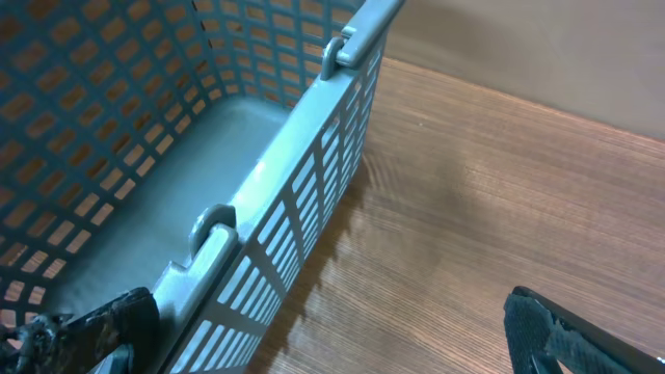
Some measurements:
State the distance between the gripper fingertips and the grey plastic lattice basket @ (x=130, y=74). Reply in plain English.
Distance from the fingertips to the grey plastic lattice basket: 0.365 m.
